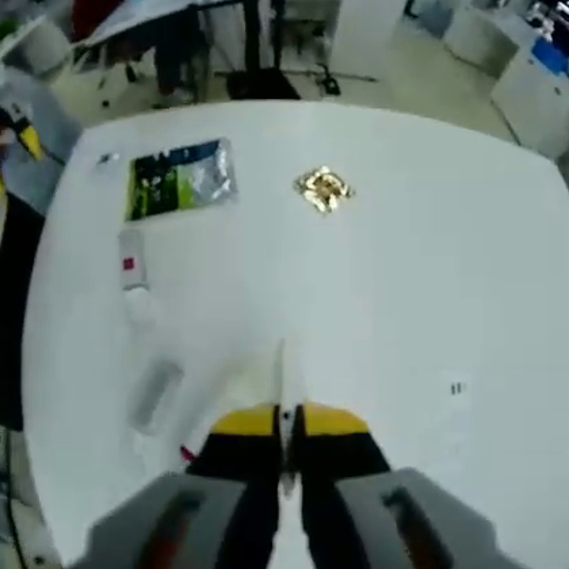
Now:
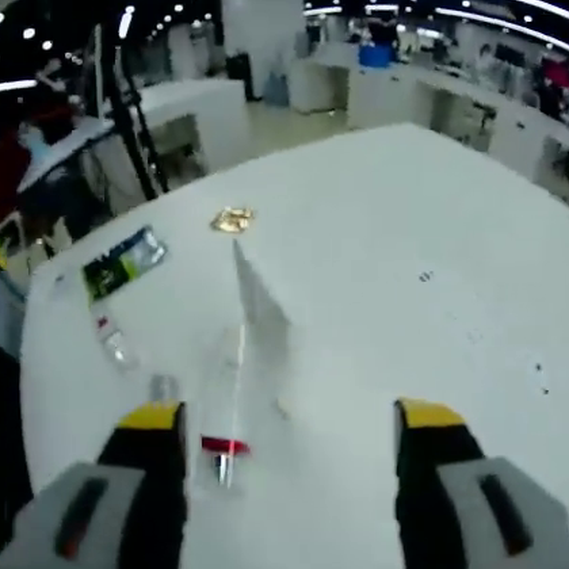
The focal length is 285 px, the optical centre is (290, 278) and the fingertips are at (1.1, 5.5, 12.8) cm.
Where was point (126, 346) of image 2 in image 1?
[146, 306]
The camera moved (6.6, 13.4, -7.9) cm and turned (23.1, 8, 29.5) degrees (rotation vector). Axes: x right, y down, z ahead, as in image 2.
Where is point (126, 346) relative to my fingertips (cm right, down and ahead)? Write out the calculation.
In image 1: (146, 306)
Lens distortion: noticeable, but triangulation still works here
With the camera's turn undone = (146, 306) rotated by (-23.1, -8, -29.5) degrees = (135, 545)
Shift in y = 545 - 346 = 199 px
Pixels from centre = 545 - 278 = 267 px
Depth = (focal length × move down - pixels from centre × move ahead) / shift = (285 × 13.4 - 267 × (-7.9)) / 199 = (3819 - (-2109.3)) / 199 = 5928.3 / 199 = 29.8 cm
Right of the camera ≈ -19.9 cm
Down from the camera ≈ 8.2 cm
Offset = (right, down, depth) - fingertips = (-19.9, 8.2, 29.8) - (1.1, 5.5, 12.8) = (-21.0, 2.7, 17.0) cm
Between the fingers? no
